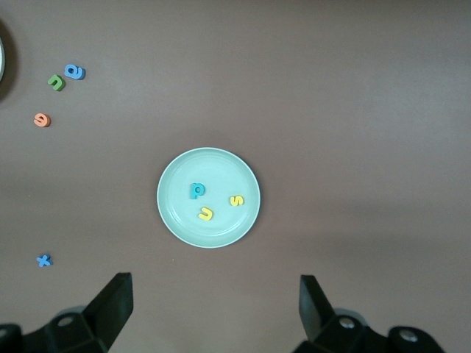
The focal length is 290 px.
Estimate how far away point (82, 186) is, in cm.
58.1
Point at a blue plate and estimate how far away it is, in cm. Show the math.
Pixel: (208, 190)
Edges: (157, 197), (260, 197)
Size in the image = 260 - 157 = 103 px
Physical size ≈ 19.8 cm
Distance from the camera = focal length · physical size / size in the image = 290 · 19.8 / 103 = 55.7 cm
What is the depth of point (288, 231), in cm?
57.6
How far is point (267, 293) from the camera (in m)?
0.599
